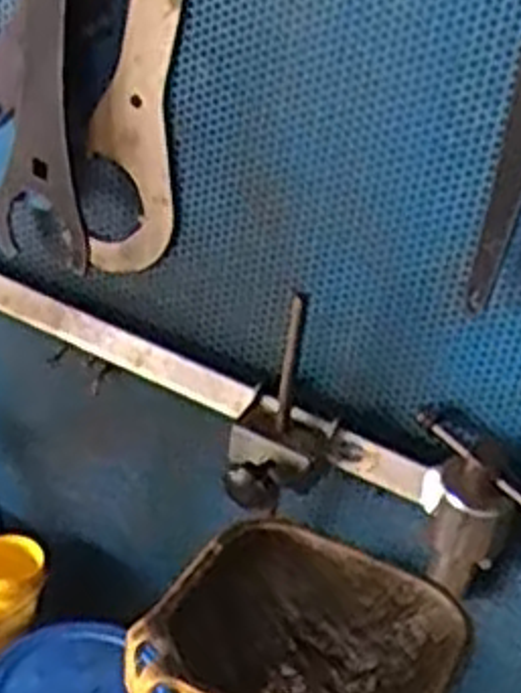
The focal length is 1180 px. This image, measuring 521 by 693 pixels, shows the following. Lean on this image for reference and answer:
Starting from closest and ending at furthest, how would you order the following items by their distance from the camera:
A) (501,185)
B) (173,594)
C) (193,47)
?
(173,594) < (501,185) < (193,47)

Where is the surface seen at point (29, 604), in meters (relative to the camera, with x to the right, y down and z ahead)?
(-0.133, 0.149, 0.672)

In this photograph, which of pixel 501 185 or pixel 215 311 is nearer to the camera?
pixel 501 185

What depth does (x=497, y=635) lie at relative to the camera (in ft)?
1.978

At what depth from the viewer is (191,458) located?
0.645 meters

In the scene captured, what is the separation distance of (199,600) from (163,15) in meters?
0.260

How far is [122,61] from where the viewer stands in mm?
545

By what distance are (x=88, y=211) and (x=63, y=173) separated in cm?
2.7

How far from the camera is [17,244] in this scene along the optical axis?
60.9 centimetres

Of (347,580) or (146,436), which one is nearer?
(347,580)

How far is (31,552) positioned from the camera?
0.697 metres

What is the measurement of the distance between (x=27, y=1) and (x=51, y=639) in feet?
1.102

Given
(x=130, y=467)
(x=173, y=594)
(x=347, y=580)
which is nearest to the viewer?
(x=173, y=594)

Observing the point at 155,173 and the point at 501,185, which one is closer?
the point at 501,185

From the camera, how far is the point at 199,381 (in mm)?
595

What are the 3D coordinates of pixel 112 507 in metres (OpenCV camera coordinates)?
(-0.087, 0.094, 0.687)

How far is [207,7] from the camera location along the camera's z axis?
1.724 ft

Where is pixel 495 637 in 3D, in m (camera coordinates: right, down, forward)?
(0.119, 0.147, 0.603)

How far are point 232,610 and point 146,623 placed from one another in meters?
0.061

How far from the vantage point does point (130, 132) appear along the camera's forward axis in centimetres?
56.1

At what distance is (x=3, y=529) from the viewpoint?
2.338 feet

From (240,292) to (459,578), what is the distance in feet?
0.572

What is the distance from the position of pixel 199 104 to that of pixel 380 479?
0.635 feet
